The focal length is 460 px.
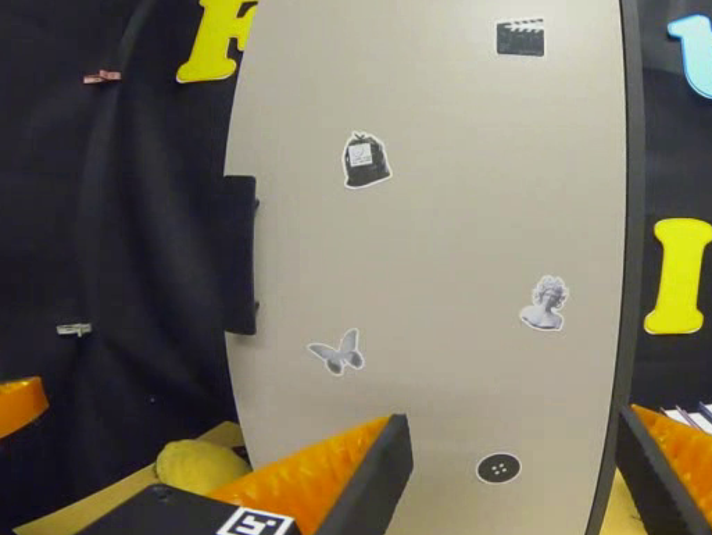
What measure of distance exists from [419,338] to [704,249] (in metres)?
0.744

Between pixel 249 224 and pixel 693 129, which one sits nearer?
pixel 249 224

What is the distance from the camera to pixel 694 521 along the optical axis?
60mm

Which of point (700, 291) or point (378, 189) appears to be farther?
point (700, 291)

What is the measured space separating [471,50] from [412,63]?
0.048 meters

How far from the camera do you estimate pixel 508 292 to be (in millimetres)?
313

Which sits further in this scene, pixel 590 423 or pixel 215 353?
pixel 215 353

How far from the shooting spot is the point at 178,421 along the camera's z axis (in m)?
0.995

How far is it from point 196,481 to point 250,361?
0.355 metres

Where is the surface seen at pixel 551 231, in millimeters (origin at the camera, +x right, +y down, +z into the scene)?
(142, -29, 300)

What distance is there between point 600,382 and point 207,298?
82.8 cm

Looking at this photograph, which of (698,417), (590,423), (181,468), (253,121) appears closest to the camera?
(590,423)

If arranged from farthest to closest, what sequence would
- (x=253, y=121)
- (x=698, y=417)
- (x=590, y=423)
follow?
(x=698, y=417) → (x=253, y=121) → (x=590, y=423)

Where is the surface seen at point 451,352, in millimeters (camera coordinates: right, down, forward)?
(70, 74, 328)

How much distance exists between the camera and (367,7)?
0.321 m

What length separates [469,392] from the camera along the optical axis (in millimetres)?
328

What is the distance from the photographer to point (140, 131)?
0.925 meters

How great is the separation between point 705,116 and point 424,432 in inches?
35.26

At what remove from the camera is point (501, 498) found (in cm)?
33.4

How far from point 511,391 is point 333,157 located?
24.9 cm

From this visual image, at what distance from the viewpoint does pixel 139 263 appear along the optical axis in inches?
37.45

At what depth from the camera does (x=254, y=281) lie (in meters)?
0.366

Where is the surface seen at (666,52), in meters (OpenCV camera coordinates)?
(0.632, -0.523, 0.661)
